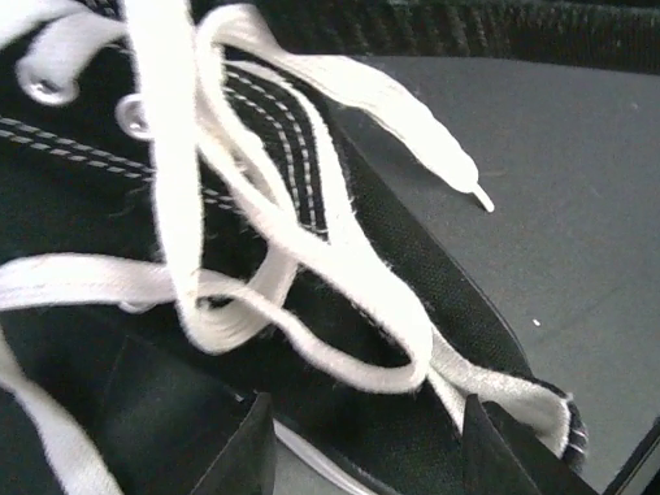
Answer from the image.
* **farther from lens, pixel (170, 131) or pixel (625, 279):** pixel (625, 279)
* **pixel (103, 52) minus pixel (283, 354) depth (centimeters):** -2.1
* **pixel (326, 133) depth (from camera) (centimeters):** 10.0
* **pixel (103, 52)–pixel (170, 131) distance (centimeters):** 2.7
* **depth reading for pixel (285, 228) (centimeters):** 8.9
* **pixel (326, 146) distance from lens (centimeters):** 9.9
